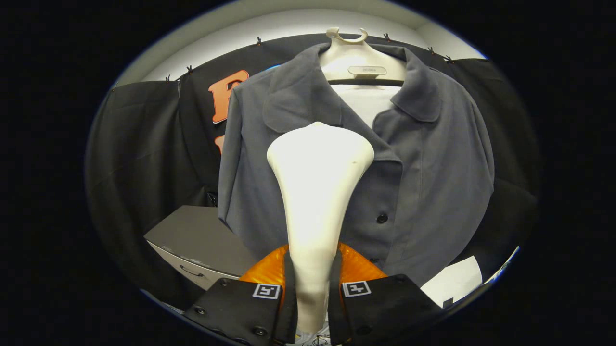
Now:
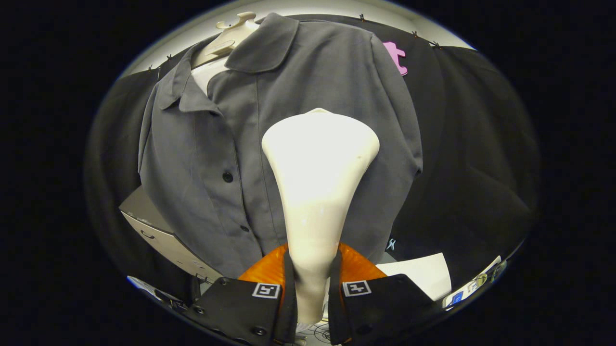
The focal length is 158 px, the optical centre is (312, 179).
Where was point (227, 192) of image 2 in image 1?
[376, 227]
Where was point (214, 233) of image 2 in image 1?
hidden
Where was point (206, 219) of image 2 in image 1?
hidden
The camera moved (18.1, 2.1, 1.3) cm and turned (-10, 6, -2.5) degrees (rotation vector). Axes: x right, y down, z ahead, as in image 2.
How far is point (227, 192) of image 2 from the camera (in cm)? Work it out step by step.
Match in image 1: (376, 227)
Lens distortion: too large to triangulate
Depth by eye ≈ 19.7 cm
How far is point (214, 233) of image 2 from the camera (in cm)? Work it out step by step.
Match in image 1: hidden, so can't triangulate
Depth by eye ≈ 24.5 cm
